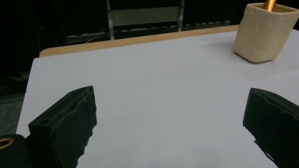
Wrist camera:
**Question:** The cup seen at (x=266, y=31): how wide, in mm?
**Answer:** 100

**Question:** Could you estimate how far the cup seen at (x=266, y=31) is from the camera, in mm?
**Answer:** 340

